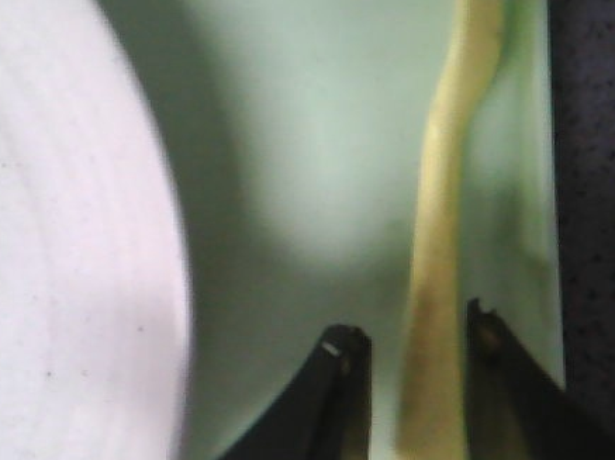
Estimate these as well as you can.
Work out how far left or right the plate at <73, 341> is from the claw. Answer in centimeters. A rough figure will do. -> It's 7 centimeters to the left.
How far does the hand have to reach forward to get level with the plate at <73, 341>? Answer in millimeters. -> 29 millimeters forward.
